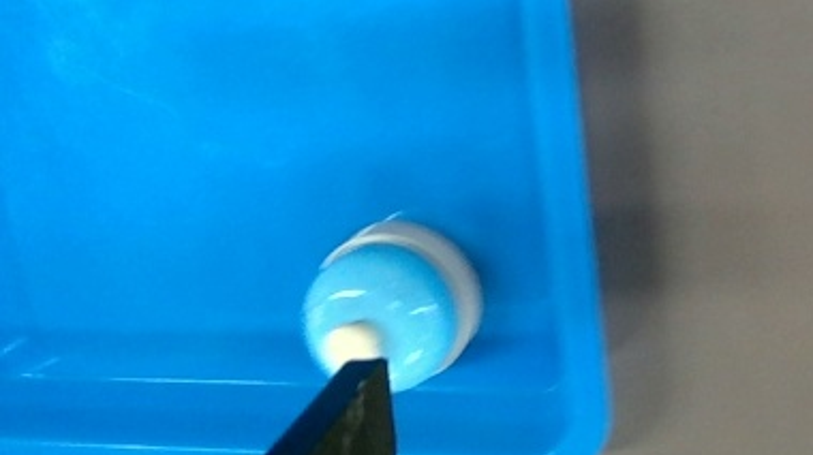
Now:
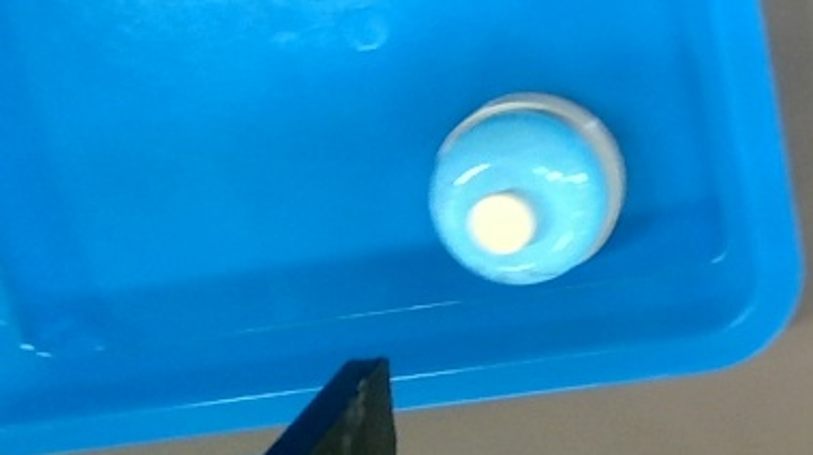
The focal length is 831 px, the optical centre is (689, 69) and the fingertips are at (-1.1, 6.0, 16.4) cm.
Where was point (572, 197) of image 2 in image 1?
[420, 326]
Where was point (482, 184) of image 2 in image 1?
[341, 311]
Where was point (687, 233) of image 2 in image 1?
[527, 360]
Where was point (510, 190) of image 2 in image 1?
[363, 320]
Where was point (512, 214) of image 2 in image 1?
[363, 339]
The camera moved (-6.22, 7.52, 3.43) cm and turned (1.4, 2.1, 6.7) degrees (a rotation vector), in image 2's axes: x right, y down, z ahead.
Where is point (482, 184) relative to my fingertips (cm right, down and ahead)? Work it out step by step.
In image 1: (341, 311)
Lens distortion: small
Without the rotation = (341, 311) rotated by (-1.4, -2.1, -6.7) degrees = (334, 379)
Disparity in y = 379 - 184 = 195 px
Pixels from centre = 379 - 69 = 310 px
Depth = (focal length * move down - pixels from centre * move ahead) / disparity = (831 * 7.52 - 310 * 3.43) / 195 = (6249.12 - 1063.3) / 195 = 5185.82 / 195 = 26.6 cm
Right of the camera = (x - centre x) * depth / focal length = (482 - 689) * 26.6 / 831 = -6.6 cm
Down from the camera = (y - centre y) * depth / focal length = (184 - 69) * 26.6 / 831 = 3.7 cm
Offset = (right, down, depth) - fingertips = (-6.6, 3.7, 26.6) - (-1.1, 6.0, 16.4) = (-5.5, -2.3, 10.2) cm
Between the fingers? no
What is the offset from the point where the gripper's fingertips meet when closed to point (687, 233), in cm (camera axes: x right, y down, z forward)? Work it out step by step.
In image 1: (527, 360)
Lens distortion: small
Without the rotation = (527, 360) rotated by (-1.4, -2.1, -6.7) degrees = (531, 404)
Disparity in y = 404 - 233 = 171 px
Pixels from centre = 404 - 69 = 335 px
Depth = (focal length * move down - pixels from centre * move ahead) / disparity = (831 * 7.52 - 335 * 3.43) / 171 = (6249.12 - 1149.05) / 171 = 5100.07 / 171 = 29.8 cm
Right of the camera = (x - centre x) * depth / focal length = (687 - 689) * 29.8 / 831 = -0.1 cm
Down from the camera = (y - centre y) * depth / focal length = (233 - 69) * 29.8 / 831 = 5.9 cm
Offset = (right, down, depth) - fingertips = (-0.1, 5.9, 29.8) - (-1.1, 6.0, 16.4) = (1.0, -0.1, 13.4) cm
Between the fingers? no
